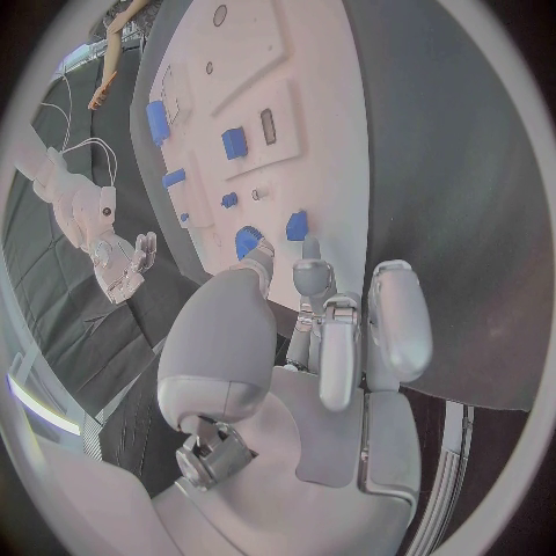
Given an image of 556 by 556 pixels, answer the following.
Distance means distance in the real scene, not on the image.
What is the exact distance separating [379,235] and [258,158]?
12.2 centimetres

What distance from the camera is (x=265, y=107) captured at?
0.101 m

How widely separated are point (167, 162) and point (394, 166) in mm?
406

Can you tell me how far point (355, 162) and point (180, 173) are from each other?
0.256 metres

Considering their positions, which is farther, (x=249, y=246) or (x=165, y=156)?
(x=165, y=156)

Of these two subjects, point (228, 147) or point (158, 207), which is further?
point (158, 207)

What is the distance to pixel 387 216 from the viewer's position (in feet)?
0.336

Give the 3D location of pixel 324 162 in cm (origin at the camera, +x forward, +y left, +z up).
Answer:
(10.8, -3.5, 7.3)

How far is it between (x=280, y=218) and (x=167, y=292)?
138.4 centimetres

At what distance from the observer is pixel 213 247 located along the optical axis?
0.301m

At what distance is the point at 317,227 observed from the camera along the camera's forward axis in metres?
0.143

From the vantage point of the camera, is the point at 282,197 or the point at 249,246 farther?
the point at 249,246

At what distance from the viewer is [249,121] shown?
116mm

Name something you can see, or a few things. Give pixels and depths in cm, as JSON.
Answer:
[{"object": "peg", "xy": [297, 226], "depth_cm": 13.7}]

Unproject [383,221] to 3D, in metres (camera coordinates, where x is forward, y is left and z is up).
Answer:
(0.106, -0.082, 0.036)

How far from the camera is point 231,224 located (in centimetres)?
22.7

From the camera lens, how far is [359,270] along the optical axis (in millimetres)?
137

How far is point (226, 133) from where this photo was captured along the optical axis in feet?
0.383
